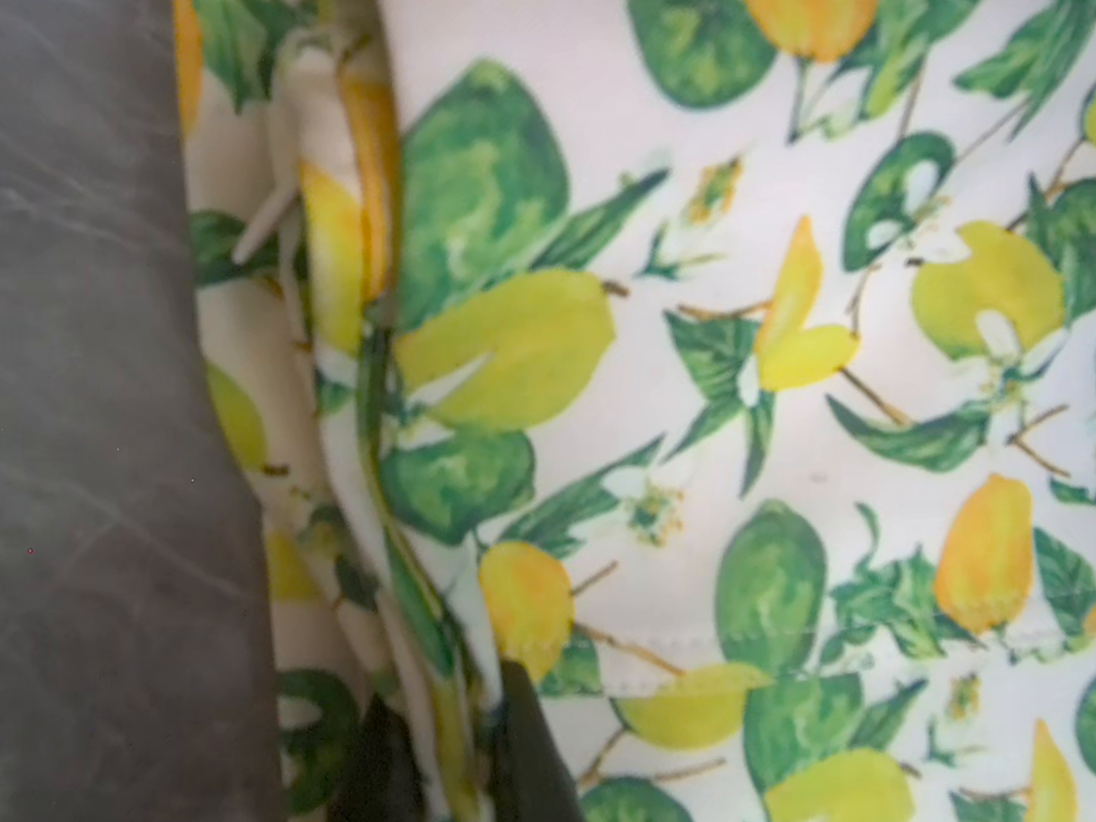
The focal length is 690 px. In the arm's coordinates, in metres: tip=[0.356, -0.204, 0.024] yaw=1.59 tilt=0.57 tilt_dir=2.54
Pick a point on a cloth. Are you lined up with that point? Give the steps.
Cloth: pixel (721, 379)
Spot straight below the gripper: (437, 669)
Error right in the picture: about 0.034 m
Error up in the picture: about 0.041 m
Picture right, in the arm's axes = (cos(yaw), sin(yaw)) = (cos(1.59), sin(1.59)) = (-0.019, 1.000)
Picture up, in the arm's axes = (-sin(yaw), cos(yaw)) = (-1.000, -0.019)
Move = error right * picture right + error up * picture up = 0.034 * (-0.019, 1.000) + 0.041 * (-1.000, -0.019) = (-0.042, 0.033) m
New position = tip + move = (0.356, -0.204) + (-0.042, 0.033) = (0.314, -0.171) m
Distance to move = sqrt((-0.042)^2 + 0.033^2) = 0.053 m
Lined up (within 0.02 m)? 0.053 >= 0.02, so no
